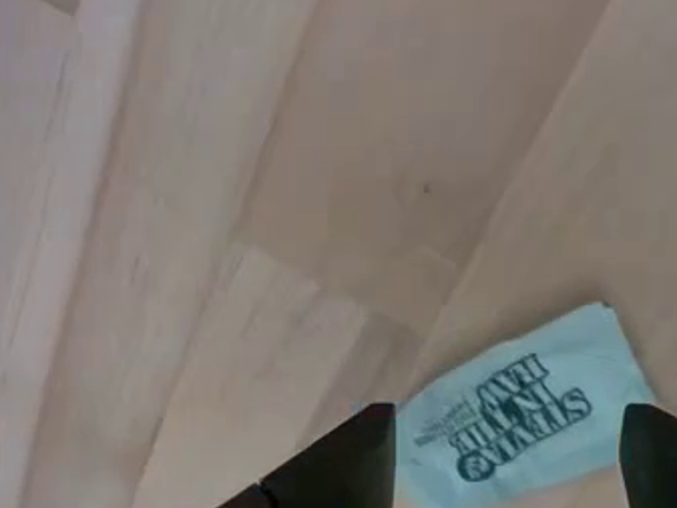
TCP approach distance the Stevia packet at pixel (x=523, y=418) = 3 centimetres.
